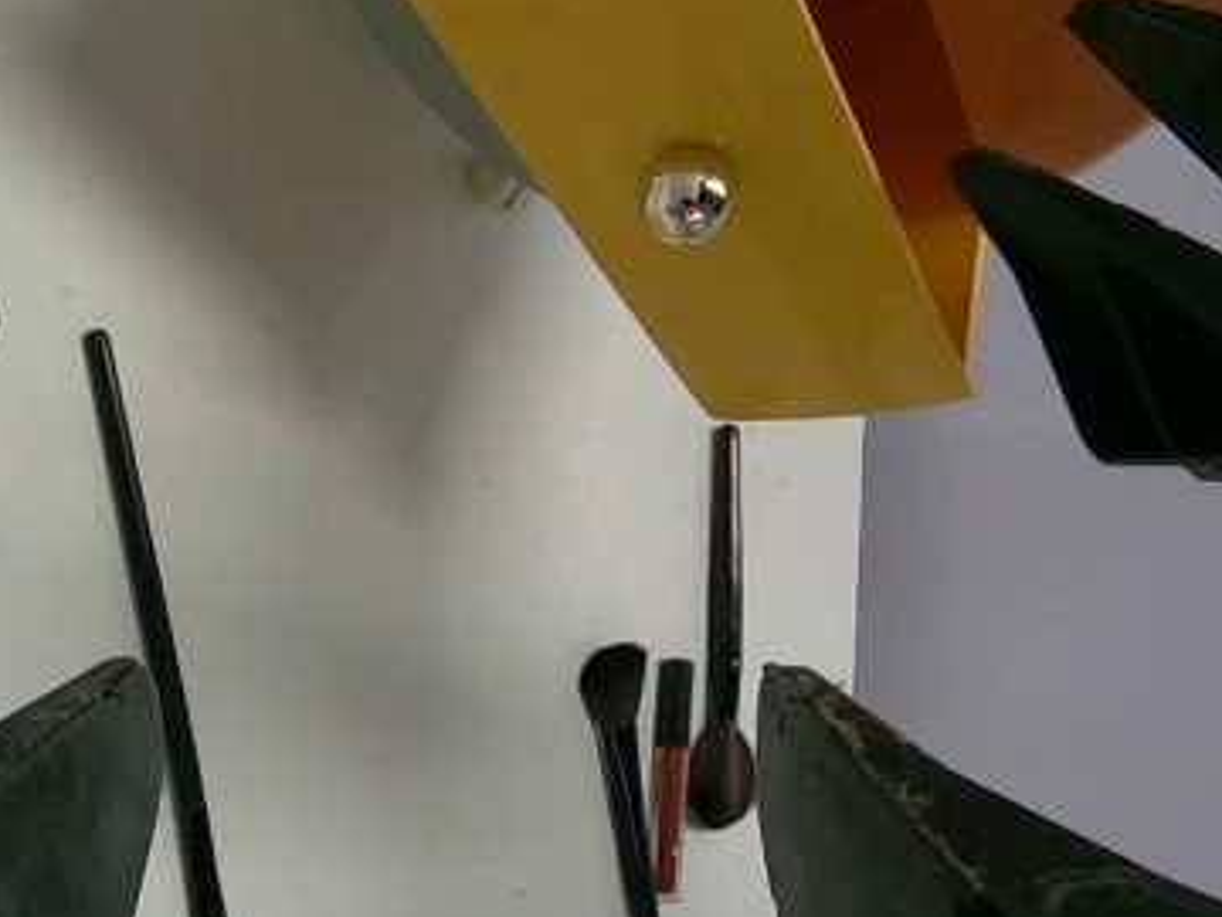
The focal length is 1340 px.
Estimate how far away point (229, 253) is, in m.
0.373
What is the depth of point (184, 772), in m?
0.351
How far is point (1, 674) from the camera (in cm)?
30.9
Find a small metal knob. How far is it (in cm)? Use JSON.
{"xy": [687, 188], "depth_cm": 29.9}
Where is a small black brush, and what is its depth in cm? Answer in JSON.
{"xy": [612, 684], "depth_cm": 53.6}
